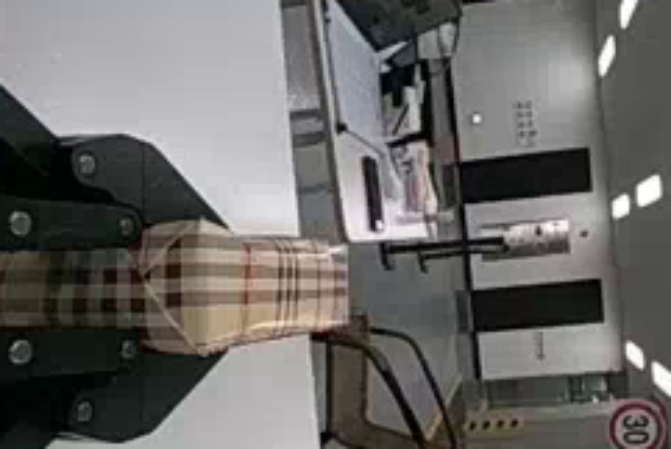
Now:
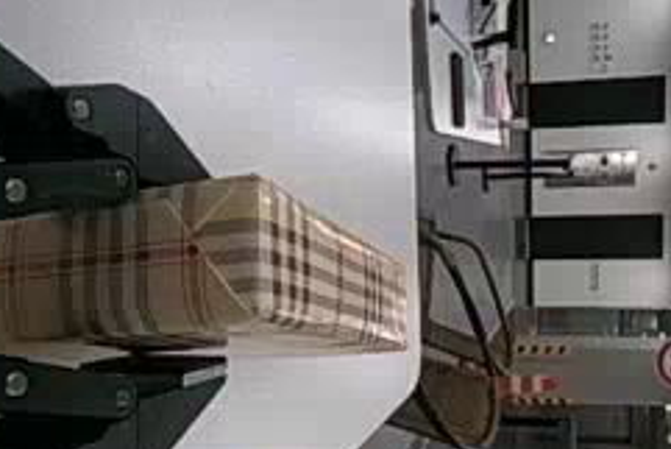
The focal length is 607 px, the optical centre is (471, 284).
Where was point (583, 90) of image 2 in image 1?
[512, 165]
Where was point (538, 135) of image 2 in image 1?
[472, 210]
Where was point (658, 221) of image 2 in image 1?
[596, 286]
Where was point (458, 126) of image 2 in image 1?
[375, 230]
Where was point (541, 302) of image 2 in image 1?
[489, 375]
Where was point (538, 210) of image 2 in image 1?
[479, 283]
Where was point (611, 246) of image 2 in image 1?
[553, 313]
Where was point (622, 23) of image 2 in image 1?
[543, 101]
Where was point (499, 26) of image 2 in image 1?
[413, 127]
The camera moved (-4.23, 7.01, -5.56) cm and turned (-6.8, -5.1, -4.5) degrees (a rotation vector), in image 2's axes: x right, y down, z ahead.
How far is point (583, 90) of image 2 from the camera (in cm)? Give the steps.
Same point in image 1: (512, 165)
Lens distortion: small
Corrected for the turn = (512, 165) rotated by (6.8, 5.1, 4.5) degrees = (581, 92)
Disparity in x = 581 - 583 = -2 px, too small to triangulate
Depth by eye ≈ 988.6 cm
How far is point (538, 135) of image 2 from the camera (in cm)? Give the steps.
Same point in image 1: (472, 210)
Lens distortion: small
Corrected for the turn = (472, 210) rotated by (6.8, 5.1, 4.5) degrees = (536, 137)
Disparity in x = 536 - 538 = -2 px, too small to triangulate
Depth by eye ≈ 1012.0 cm
